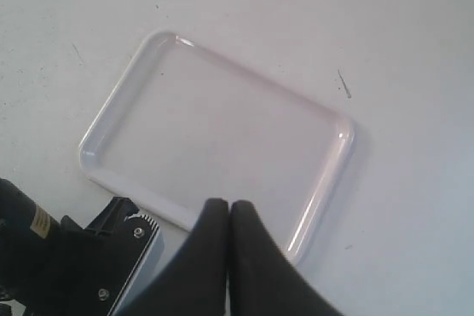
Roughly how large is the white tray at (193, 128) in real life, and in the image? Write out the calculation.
Real span ≈ 27.4 cm
Edge pixels: (109, 96), (326, 203)
Span in pixels = √((326 − 109)² + (203 − 96)²) = 242 px
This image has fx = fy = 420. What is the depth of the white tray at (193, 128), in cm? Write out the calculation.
Distance from the camera = focal length × real span ÷ span in pixels = 420 × 27.4 ÷ 242 = 47.6 cm
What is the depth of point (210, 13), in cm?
52.1
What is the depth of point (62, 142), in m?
0.480
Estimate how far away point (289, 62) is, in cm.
50.2
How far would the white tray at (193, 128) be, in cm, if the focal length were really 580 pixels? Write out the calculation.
Distance from the camera = focal length × real span ÷ span in pixels = 580 × 27.4 ÷ 242 = 65.7 cm
